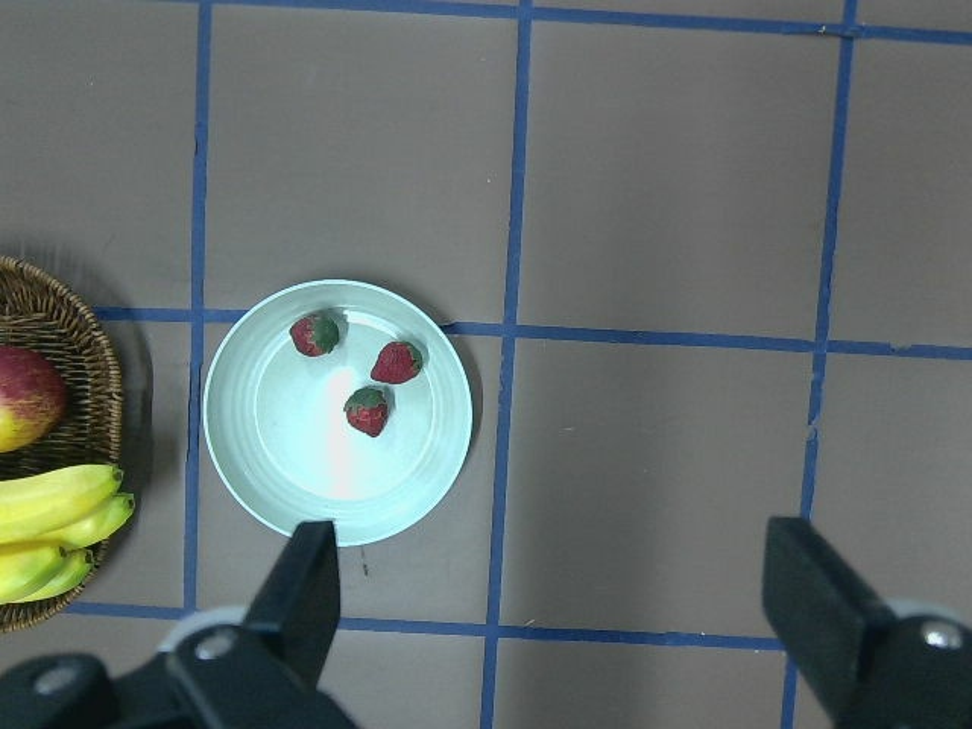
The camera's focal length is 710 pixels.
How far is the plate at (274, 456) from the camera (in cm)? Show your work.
Physical size ~ 20.1 cm
Edges: (204, 385), (470, 438)
Size in the image = sqrt((470 - 204)**2 + (438 - 385)**2) = 271 px
Depth = focal length * physical size / size in the image = 710 * 20.1 / 271 = 52.7 cm
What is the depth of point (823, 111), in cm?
53.4
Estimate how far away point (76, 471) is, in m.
0.468
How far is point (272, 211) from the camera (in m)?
0.541
